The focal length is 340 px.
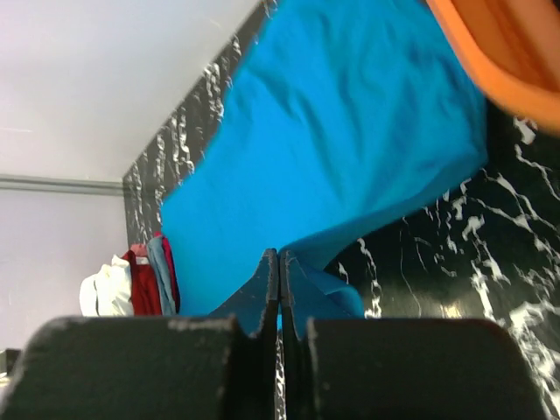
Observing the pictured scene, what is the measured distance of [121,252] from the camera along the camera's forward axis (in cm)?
95.0

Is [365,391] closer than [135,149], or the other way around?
[365,391]

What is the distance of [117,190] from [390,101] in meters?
0.886

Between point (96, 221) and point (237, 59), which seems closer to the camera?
point (237, 59)

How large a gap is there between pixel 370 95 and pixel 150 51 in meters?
0.414

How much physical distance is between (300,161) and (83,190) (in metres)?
0.774

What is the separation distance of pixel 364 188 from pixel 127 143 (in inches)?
26.59

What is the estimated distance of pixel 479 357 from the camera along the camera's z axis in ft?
0.103

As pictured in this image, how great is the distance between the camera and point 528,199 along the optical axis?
0.844 feet

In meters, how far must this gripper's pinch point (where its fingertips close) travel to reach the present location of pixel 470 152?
0.200

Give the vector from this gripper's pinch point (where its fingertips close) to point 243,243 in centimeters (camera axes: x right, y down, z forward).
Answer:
(-5.6, 2.4, 35.1)

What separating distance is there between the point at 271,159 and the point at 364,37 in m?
0.174

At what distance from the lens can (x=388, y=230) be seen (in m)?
0.344

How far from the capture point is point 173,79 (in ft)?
2.092

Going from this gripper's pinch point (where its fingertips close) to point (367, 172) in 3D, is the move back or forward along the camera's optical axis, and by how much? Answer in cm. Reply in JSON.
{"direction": "forward", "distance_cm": 17.2}

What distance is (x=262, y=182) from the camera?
0.455m

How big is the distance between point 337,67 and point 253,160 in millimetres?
167

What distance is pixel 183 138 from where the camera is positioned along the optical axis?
69.2 cm

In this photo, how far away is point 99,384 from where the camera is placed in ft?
0.099

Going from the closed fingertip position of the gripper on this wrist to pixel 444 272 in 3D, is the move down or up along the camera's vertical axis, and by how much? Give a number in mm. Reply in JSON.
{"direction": "down", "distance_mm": 33}

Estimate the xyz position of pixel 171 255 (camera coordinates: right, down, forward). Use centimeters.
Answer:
(-23.0, 8.6, 69.9)

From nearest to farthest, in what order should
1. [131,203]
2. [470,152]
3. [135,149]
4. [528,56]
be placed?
[528,56]
[470,152]
[135,149]
[131,203]

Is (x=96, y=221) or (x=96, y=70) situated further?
(x=96, y=221)

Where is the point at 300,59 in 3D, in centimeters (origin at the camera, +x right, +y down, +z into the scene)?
(2.0, -17.9, 39.4)

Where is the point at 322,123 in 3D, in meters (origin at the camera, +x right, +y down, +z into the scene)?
(0.042, -0.097, 0.368)

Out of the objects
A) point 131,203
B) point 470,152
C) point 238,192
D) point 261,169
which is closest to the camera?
point 470,152

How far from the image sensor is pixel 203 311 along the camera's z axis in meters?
0.605
